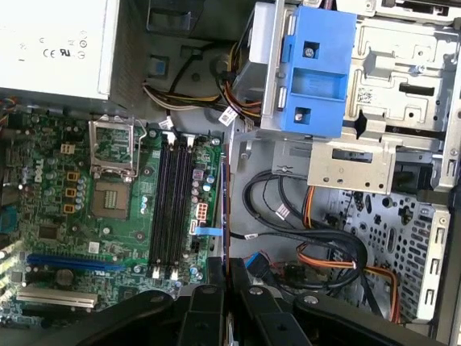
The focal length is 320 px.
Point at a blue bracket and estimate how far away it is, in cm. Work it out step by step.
Pixel: (317, 68)
Endpoints: (305, 134), (322, 9)
Size in the image = sqrt((322 - 305)^2 + (134 - 9)^2) = 126 px
Physical size: about 8.2 cm
Depth = focal length * physical size / size in the image = 320 * 8.2 / 126 = 20.8 cm
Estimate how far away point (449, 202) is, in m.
0.217
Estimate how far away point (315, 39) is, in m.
0.207
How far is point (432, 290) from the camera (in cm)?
22.4
